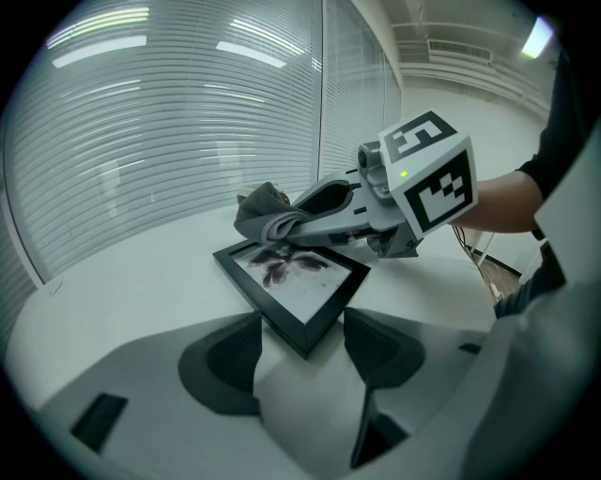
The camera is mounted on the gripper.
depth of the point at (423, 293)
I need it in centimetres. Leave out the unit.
12.9
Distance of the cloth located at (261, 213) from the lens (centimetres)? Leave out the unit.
15.3
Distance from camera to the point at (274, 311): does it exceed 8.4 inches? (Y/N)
N
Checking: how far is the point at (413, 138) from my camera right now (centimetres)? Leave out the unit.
7.2
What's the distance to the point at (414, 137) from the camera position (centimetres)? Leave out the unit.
7.1
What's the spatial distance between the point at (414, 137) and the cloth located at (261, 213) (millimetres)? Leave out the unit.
156
